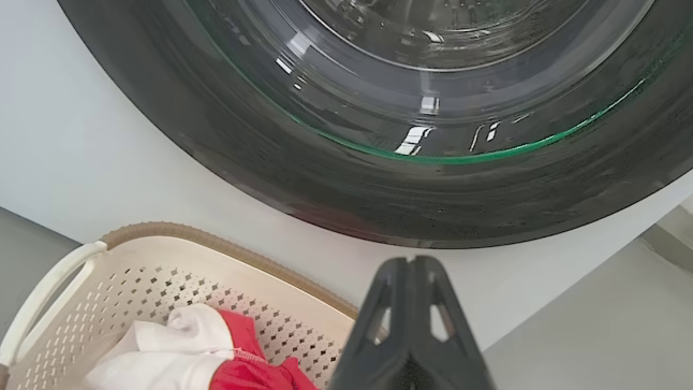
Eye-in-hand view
Camera-to-spot at pixel (504,260) range? Answer in centimeters. A rough figure will do. Digits only.
46
How far away does the spot at pixel (680,61) sit from the point where this was shot? Answer in centimeters. A rough figure will do. Digits only.
32
What distance separates the spot at pixel (504,260) from the spot at pixel (535,292)? Answer in centimeters. A rough figure will do. Digits only.
5
